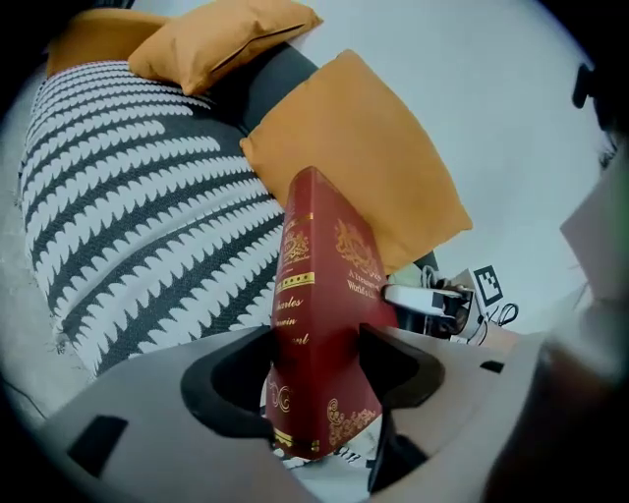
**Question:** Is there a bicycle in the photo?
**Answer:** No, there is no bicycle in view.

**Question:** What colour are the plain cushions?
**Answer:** The plain cushions are orange.

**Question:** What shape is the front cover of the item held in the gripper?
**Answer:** The front cover is rectangular.

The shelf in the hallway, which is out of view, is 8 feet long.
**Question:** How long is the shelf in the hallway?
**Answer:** 8 feet

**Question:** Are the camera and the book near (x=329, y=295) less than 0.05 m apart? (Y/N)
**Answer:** N

